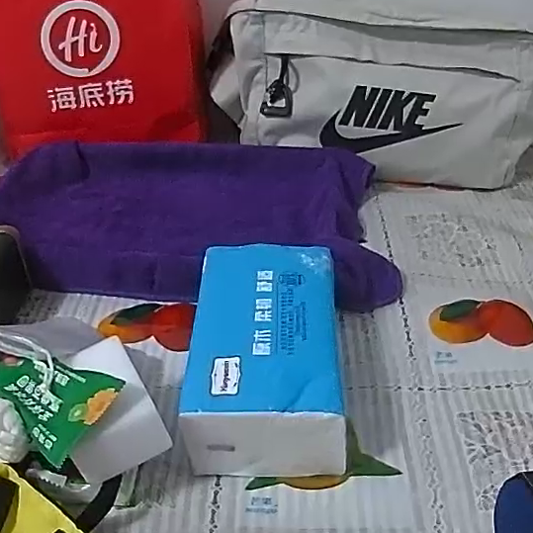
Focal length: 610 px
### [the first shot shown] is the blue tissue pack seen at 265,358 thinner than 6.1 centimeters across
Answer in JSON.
{"estimate": false}

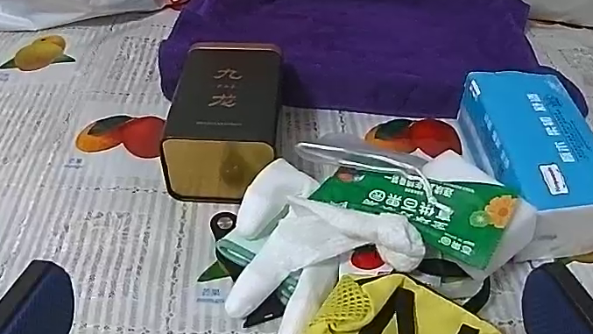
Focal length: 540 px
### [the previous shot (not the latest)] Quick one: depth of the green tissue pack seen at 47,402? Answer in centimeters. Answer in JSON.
{"estimate_cm": 31.4}

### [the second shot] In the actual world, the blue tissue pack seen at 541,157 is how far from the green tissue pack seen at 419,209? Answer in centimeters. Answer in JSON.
{"estimate_cm": 10.8}

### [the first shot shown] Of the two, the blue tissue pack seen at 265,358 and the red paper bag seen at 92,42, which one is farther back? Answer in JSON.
{"estimate": "red paper bag"}

